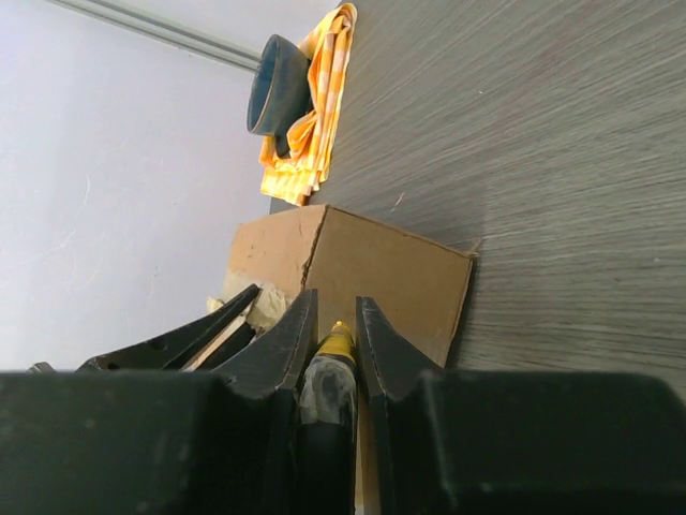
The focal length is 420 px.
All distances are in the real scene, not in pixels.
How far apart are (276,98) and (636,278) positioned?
47.8 cm

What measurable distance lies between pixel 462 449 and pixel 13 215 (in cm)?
80.7

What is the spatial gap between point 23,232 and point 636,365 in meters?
0.787

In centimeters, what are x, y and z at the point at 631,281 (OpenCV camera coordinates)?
(12.5, 1.1, 18.1)

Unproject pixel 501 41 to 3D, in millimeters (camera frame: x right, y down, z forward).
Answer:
(105, -145, 279)

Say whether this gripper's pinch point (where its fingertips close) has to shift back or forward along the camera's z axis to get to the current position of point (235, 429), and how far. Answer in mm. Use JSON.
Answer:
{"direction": "back", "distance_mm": 102}

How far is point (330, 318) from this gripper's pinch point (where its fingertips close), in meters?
0.075

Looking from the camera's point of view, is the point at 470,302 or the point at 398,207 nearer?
the point at 470,302

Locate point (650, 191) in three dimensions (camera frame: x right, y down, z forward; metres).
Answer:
(0.132, -0.028, 0.180)

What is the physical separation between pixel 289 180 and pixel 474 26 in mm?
367

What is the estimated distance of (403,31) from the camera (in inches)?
16.03

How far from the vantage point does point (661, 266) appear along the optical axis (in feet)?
0.560

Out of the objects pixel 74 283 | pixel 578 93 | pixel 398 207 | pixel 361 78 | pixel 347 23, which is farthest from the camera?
pixel 74 283

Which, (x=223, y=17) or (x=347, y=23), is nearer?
(x=347, y=23)

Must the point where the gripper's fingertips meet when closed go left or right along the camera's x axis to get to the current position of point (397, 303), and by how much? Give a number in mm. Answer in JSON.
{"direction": "right", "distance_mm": 33}

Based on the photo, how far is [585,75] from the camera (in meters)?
0.217

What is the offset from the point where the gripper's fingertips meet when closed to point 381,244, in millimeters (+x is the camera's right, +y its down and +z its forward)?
(23, -25, 89)

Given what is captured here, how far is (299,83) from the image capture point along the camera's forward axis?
0.557 m

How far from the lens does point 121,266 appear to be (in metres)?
0.704

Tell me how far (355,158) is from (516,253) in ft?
0.853

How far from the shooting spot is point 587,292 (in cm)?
19.8

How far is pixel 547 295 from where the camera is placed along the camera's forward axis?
218 mm

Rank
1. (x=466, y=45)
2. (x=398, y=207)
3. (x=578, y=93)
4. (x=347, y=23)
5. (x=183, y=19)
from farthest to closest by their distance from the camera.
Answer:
(x=183, y=19)
(x=347, y=23)
(x=398, y=207)
(x=466, y=45)
(x=578, y=93)

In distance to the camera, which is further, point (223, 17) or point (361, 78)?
point (223, 17)

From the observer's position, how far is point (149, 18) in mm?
722

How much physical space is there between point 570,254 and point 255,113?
0.544 metres

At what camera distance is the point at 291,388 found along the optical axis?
70 millimetres
